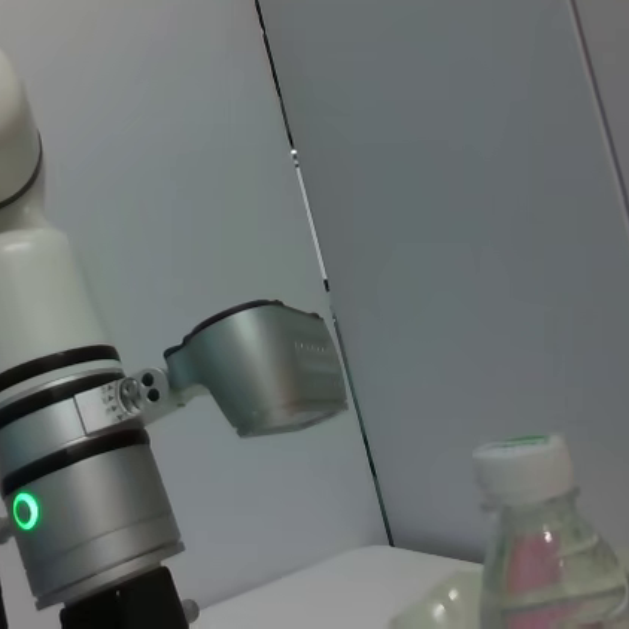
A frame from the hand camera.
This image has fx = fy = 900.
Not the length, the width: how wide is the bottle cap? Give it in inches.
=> 0.9 in
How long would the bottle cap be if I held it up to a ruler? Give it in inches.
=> 1.2 in
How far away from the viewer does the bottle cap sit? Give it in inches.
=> 11.9 in
